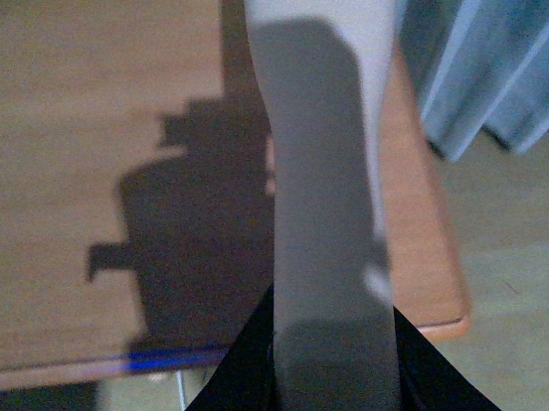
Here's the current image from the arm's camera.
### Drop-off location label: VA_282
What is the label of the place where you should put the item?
The item should go to the location labelled VA_282.

### Is pixel (83, 226) set back farther from the camera than pixel (259, 317)?
Yes

### Which one is deeper in the image, pixel (338, 329) or pixel (548, 409)?
Pixel (548, 409)

### From the camera's viewpoint, is pixel (11, 268) closer in than the point seen at (317, 113)?
No

### So how far away from us is pixel (360, 173) in this picture?
~8.2 centimetres

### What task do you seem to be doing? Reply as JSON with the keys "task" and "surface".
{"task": "holding a long pale object", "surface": "wooden tabletop"}

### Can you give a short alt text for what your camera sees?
A long pale object is close to the camera between black gripper fingers, above a wooden tabletop with a dark shadow on it.

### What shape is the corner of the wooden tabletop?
Rounded

